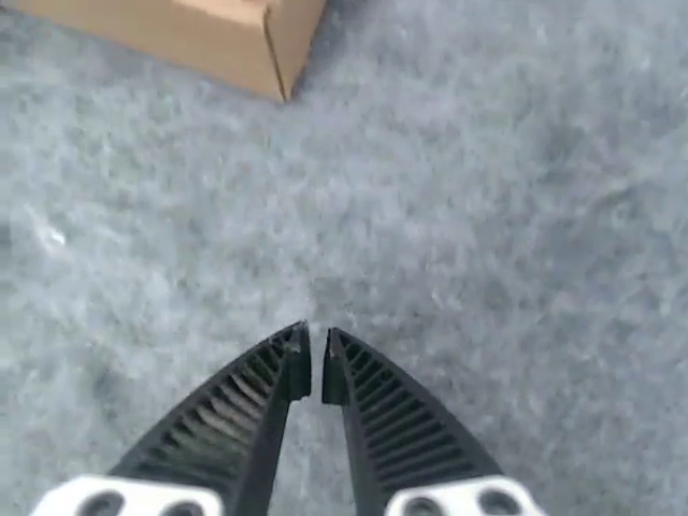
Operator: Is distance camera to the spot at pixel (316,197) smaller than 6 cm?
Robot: no
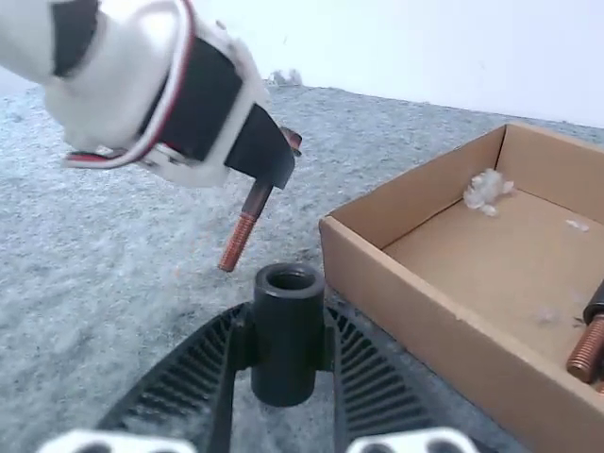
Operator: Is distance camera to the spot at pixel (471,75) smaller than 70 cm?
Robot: yes
